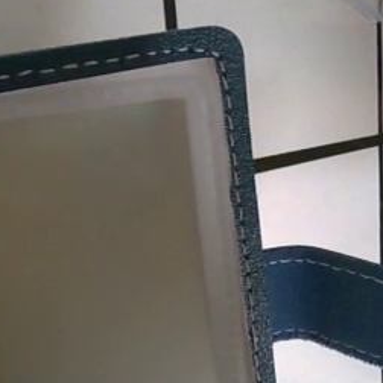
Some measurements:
Quick one: the spot at (x=203, y=11) nearer the lens than the spot at (x=318, y=11)? Write 1 for yes and 0 for no. -> 1
If I'm looking through this camera, how far away is the spot at (x=369, y=293)? [cm] -> approximately 10.8 centimetres
Which is nearer in depth, the spot at (x=331, y=14) or the spot at (x=224, y=289)? -> the spot at (x=224, y=289)
What's the depth of the spot at (x=248, y=67) in this frame? [cm] -> approximately 16.1 centimetres
What distance is the spot at (x=15, y=122) from the camera at? [cm] -> approximately 8.3 centimetres
